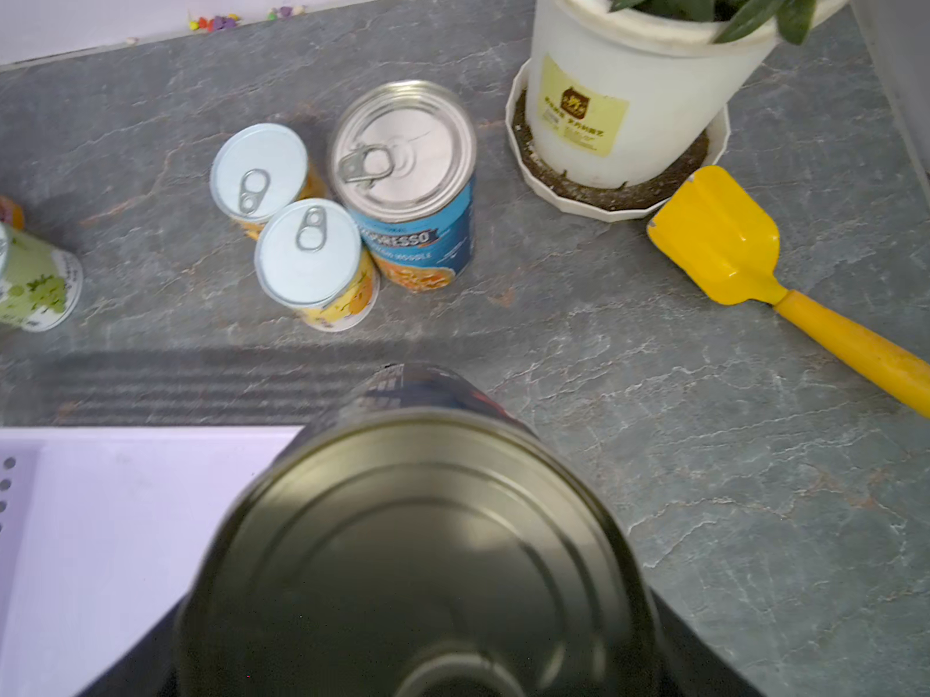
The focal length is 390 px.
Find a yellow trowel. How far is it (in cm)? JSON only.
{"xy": [712, 230], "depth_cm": 28.3}
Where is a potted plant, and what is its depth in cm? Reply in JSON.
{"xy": [639, 68], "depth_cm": 20.4}
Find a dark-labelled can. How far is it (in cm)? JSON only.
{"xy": [403, 146], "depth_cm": 22.4}
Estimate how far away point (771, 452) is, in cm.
26.1
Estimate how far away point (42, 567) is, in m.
0.302
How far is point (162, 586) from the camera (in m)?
0.288
